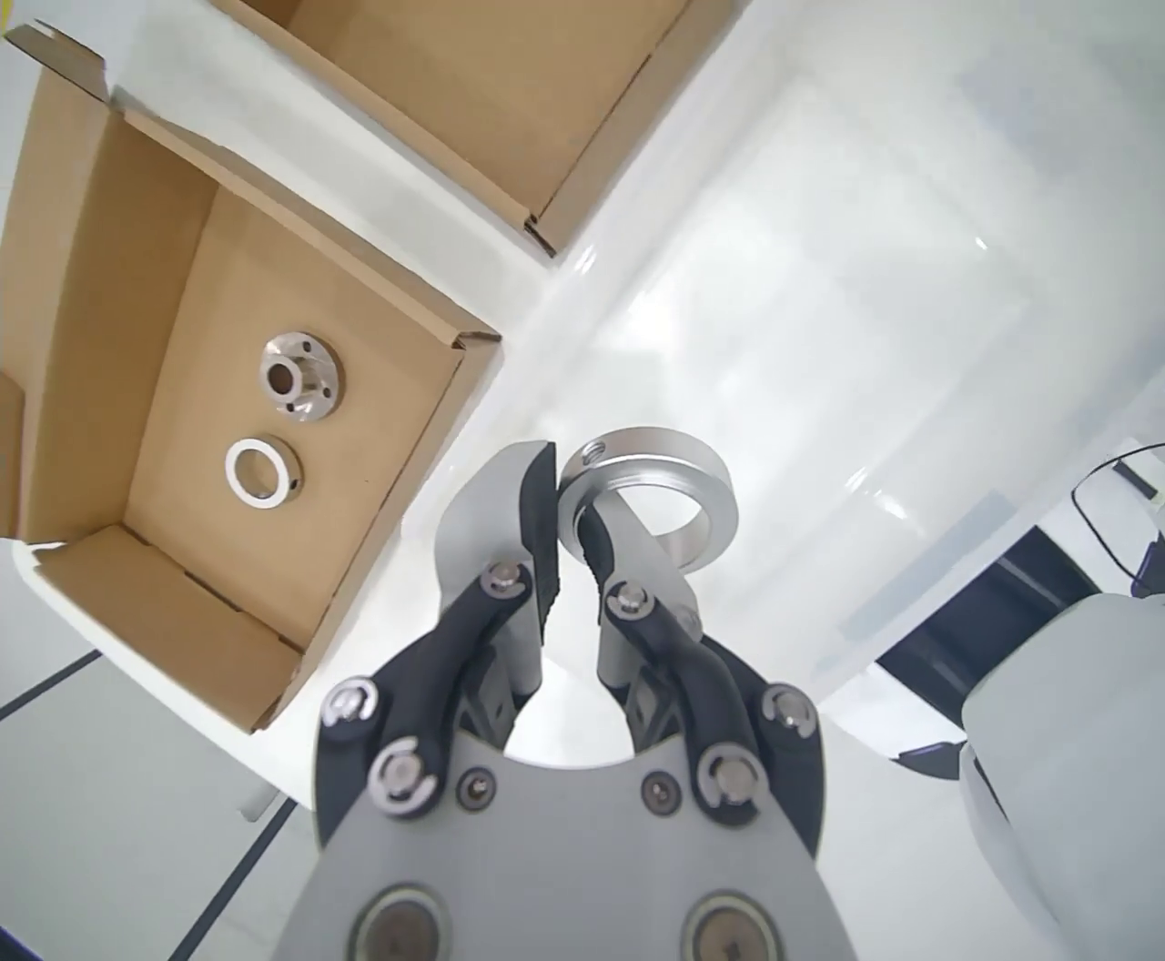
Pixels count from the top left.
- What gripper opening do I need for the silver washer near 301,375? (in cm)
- I'd put it at 5.9 cm.
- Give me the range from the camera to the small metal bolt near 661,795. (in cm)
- 5.9 cm or so.
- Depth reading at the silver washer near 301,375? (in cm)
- Its depth is about 25.9 cm.
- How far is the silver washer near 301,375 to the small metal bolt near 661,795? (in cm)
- Somewhere around 28.7 cm.
